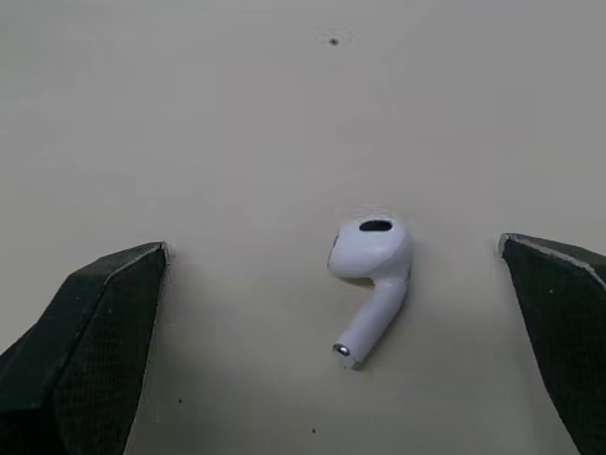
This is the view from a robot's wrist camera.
Q: Of the two, the spot at 5,358 and the spot at 435,418, which one is farther back? Reply in plain English.
A: In terms of distance to the camera, between the spot at 5,358 and the spot at 435,418 the larger belongs to the spot at 435,418.
Q: Of the two, the spot at 60,341 and the spot at 486,379, which one is farther back? Reply in plain English.
A: In terms of distance to the camera, between the spot at 60,341 and the spot at 486,379 the larger belongs to the spot at 486,379.
Q: Of the two, the spot at 200,259 and the spot at 331,41, which one is farther back? Reply in plain English.
A: In terms of distance to the camera, between the spot at 200,259 and the spot at 331,41 the larger belongs to the spot at 331,41.
Q: Is the spot at 384,401 less than 6 centimetres from the camera? (yes/no)
A: No
